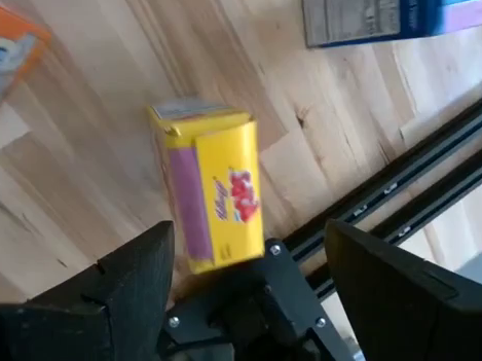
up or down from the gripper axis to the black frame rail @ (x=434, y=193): down
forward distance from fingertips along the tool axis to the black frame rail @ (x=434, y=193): 216 millimetres
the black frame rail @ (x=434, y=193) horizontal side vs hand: right
